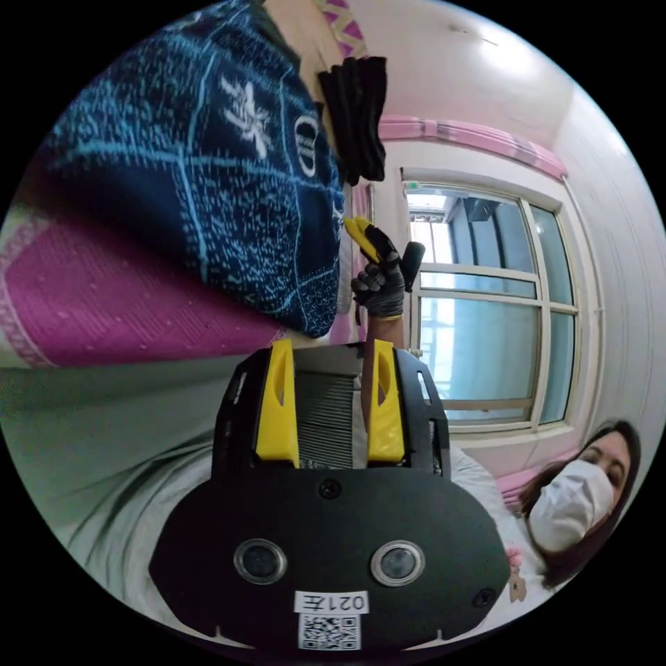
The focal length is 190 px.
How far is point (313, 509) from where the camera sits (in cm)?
4.1

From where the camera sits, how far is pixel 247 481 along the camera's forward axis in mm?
47

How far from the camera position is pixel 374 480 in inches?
1.88

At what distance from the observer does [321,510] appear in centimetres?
4.1
